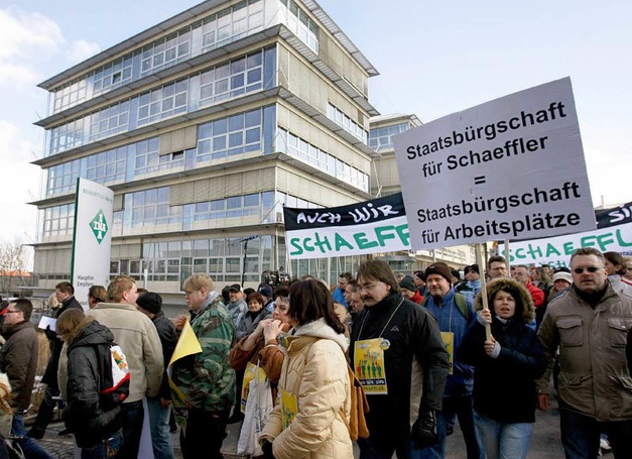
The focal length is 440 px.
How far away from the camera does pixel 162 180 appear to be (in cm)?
2599

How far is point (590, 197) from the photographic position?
3.02 metres

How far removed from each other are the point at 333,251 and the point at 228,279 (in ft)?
53.7

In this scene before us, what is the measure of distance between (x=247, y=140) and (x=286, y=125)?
2239mm

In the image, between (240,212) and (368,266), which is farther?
(240,212)

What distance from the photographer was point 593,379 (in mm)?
2940

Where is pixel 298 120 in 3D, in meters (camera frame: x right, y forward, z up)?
(-0.93, 23.84, 5.91)

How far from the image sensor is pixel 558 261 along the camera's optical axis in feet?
34.1

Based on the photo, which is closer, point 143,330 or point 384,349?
point 384,349

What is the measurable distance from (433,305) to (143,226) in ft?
83.1

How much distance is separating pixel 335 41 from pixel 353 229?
899 inches

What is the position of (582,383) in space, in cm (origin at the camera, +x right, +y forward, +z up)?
(181, 299, -105)

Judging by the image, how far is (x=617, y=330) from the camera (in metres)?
2.90

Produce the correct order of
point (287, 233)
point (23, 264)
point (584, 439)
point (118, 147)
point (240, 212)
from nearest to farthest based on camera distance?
point (584, 439) → point (287, 233) → point (240, 212) → point (118, 147) → point (23, 264)

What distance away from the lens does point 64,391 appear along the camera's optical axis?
142 inches

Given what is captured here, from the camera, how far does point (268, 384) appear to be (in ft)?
11.0

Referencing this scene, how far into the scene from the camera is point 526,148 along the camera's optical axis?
3.32m

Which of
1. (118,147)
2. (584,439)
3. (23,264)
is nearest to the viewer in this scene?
(584,439)

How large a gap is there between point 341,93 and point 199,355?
1027 inches

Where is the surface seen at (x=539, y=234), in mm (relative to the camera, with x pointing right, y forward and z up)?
(1665, 3264, -38)

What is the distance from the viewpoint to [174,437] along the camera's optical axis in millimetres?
5694

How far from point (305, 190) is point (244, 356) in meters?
21.0
